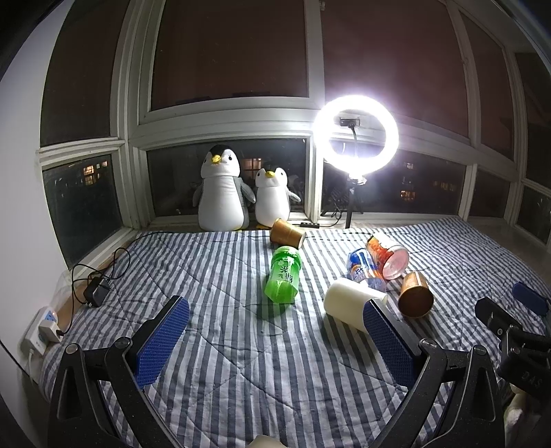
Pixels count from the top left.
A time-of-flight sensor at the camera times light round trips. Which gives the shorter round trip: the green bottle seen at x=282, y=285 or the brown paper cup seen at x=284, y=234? The green bottle
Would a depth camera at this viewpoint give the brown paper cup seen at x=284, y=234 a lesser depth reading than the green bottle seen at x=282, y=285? No
